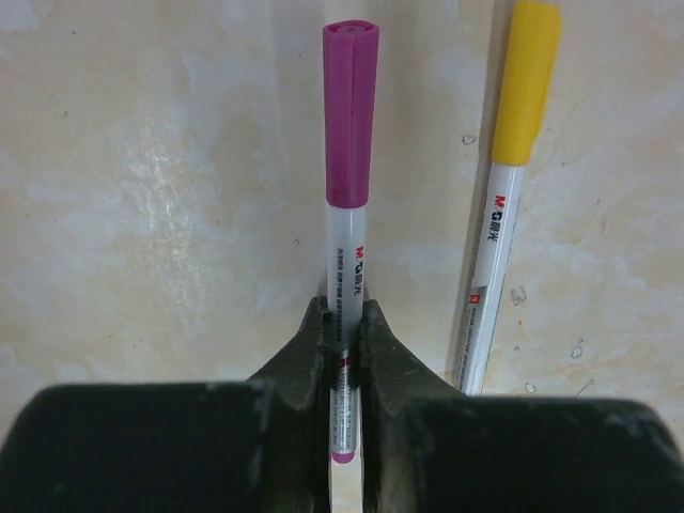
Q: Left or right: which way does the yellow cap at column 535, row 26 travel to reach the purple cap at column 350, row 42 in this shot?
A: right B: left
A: B: left
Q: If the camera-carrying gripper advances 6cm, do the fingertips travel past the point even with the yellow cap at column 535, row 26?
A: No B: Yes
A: B: Yes
